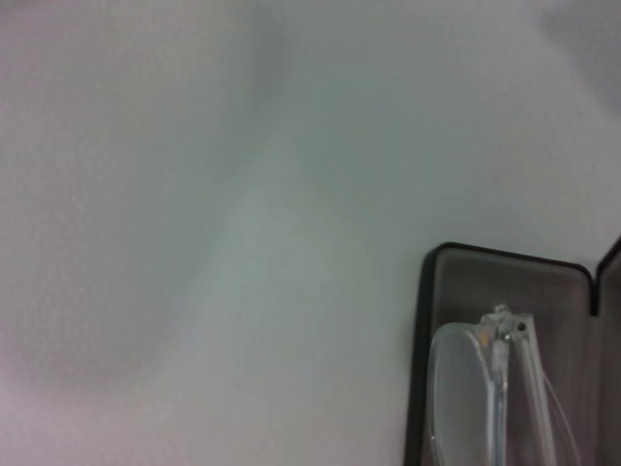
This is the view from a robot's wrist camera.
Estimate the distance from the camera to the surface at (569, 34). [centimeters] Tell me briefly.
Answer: Roughly 30.8 centimetres from the viewpoint.
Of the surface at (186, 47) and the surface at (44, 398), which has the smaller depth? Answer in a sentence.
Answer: The surface at (44, 398) is nearer.
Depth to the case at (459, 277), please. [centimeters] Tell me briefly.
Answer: Approximately 27.1 centimetres.
